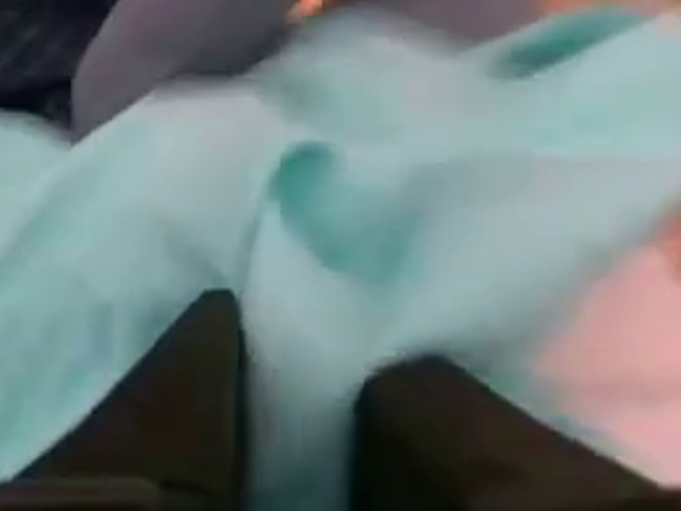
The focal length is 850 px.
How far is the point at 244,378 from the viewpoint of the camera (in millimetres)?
91

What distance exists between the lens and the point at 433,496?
0.217 feet

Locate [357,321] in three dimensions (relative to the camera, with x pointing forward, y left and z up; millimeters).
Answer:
(100, -1, -7)

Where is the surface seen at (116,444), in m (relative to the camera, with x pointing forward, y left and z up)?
(0.065, 0.017, -0.015)

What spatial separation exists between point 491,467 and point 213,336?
1.33 inches

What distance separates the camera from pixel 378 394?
0.259 ft

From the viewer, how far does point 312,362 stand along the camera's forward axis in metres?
0.09

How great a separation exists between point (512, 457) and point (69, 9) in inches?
15.33

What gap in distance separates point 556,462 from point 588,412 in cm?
24.3

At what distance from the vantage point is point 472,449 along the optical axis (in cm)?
6.9

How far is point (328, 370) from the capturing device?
0.09 meters

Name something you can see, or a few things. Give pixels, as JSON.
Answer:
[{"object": "cyan cloth", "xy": [278, 265]}]

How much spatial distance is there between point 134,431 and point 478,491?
2.6cm

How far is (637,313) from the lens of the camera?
324 millimetres

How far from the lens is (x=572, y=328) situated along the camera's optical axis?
1.026 feet
